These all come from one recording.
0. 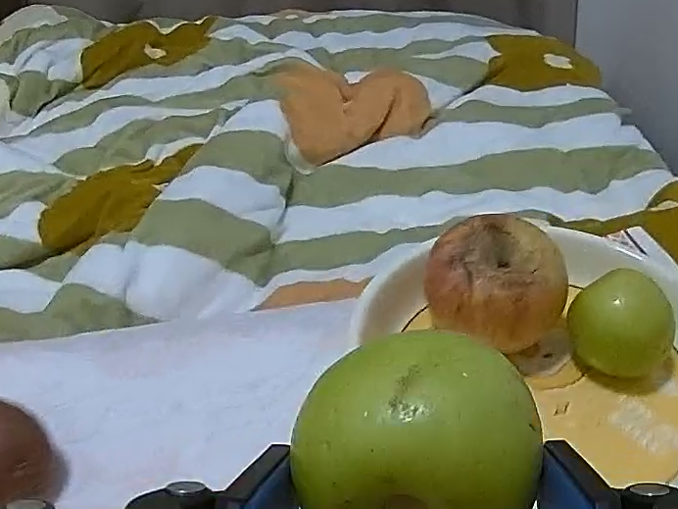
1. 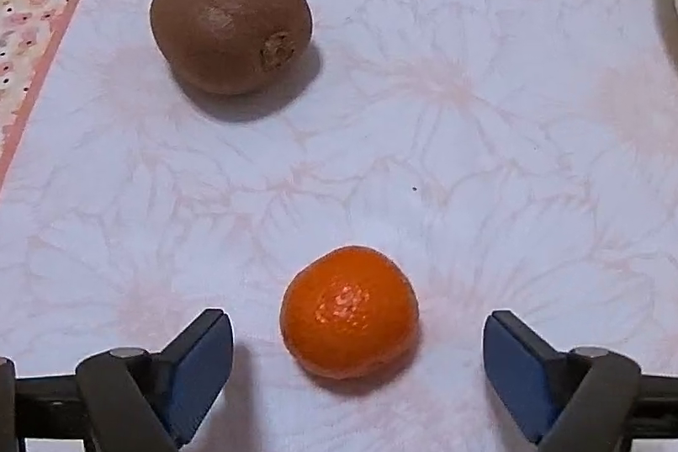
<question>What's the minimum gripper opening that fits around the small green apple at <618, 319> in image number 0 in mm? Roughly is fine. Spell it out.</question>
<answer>Fifty-five millimetres.</answer>
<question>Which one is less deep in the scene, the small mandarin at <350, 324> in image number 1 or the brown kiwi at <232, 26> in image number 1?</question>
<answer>The small mandarin.</answer>
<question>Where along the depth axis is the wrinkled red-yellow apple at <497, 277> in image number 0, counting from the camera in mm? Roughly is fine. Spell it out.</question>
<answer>Three hundred forty-six millimetres.</answer>
